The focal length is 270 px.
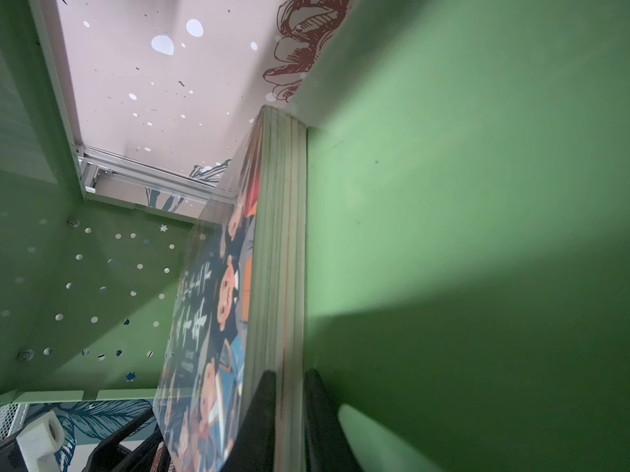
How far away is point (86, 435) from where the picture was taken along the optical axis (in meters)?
0.48

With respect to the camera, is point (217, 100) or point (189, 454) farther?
point (217, 100)

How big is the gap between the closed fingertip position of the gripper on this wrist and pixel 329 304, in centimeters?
3.0

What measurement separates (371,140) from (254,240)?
60 mm

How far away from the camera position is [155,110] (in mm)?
478

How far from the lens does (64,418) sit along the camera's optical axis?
47.1cm

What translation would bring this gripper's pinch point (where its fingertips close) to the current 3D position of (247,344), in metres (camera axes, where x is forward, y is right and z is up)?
(0.006, -0.016, 0.010)

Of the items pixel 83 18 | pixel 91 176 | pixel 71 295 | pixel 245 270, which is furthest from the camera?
pixel 91 176

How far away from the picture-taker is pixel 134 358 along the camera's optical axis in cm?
27.4

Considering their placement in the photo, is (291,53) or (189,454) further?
(291,53)

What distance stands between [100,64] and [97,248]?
1.021ft

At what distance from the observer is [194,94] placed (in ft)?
1.47

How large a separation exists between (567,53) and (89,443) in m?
0.76

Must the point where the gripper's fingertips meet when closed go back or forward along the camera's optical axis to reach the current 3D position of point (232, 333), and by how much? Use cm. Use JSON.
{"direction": "forward", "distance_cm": 2.0}

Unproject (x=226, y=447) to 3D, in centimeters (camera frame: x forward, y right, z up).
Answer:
(9.2, -3.2, -7.0)

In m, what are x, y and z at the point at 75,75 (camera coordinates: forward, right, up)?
(0.408, -0.406, 0.255)

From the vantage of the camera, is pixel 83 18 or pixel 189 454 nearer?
pixel 189 454

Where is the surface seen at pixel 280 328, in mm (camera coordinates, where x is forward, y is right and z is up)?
(107, -15, -35)

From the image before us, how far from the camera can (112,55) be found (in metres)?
0.38

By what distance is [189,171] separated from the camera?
65.3cm

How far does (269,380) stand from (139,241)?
30.4 centimetres

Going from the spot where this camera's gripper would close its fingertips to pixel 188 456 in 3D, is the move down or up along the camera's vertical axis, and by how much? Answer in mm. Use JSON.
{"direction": "down", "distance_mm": 56}

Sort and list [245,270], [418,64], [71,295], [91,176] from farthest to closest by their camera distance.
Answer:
[91,176] → [71,295] → [245,270] → [418,64]

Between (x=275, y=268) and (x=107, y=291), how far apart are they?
0.896ft

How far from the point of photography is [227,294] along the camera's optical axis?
0.425ft

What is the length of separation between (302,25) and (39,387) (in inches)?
18.80

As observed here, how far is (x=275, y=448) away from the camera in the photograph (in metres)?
0.09
